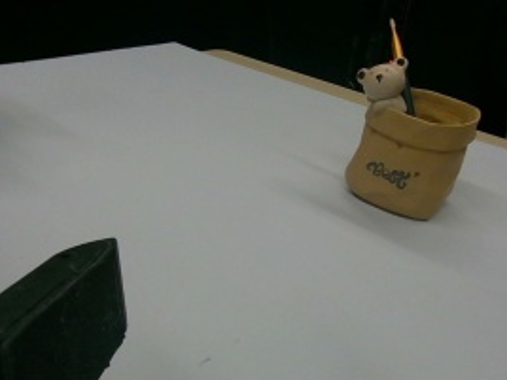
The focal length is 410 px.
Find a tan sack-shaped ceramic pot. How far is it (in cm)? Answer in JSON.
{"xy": [403, 169], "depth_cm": 28.8}
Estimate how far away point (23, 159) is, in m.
0.342
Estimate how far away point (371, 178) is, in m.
0.308
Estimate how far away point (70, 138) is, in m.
0.379
